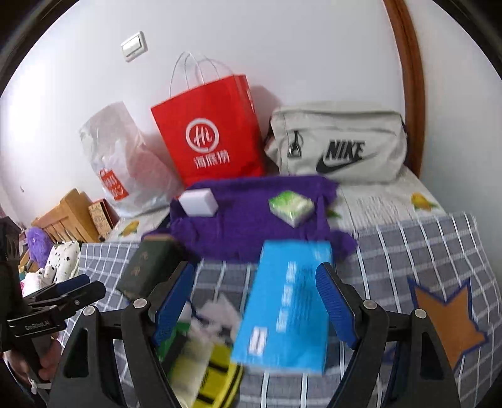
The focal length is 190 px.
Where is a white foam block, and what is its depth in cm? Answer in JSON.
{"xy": [197, 203], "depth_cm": 40.3}
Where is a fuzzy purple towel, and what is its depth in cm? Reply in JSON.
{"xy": [236, 234], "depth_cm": 35.3}
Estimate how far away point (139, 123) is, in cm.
51.6
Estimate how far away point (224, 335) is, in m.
0.211
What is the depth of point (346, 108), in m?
0.354
